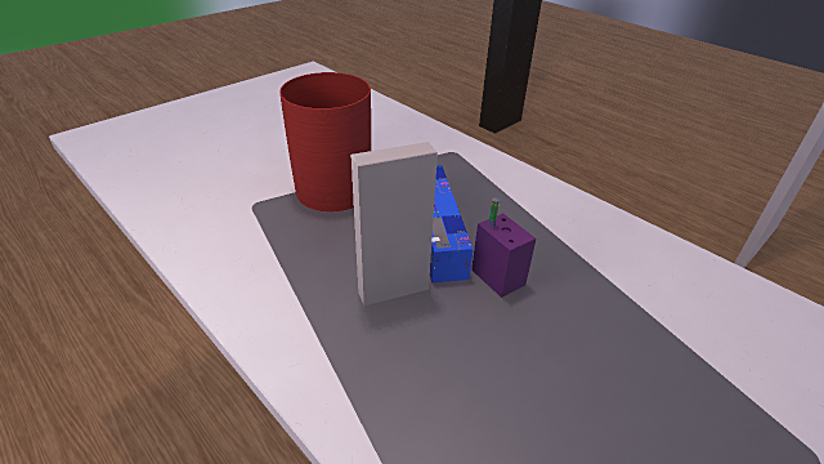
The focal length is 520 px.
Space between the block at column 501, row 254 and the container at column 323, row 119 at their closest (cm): 21.5 cm
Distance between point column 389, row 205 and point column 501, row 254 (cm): 15.9 cm
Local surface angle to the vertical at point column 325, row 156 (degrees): 1 degree
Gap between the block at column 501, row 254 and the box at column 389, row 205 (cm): 6.9 cm
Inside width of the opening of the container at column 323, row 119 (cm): 12.3 cm
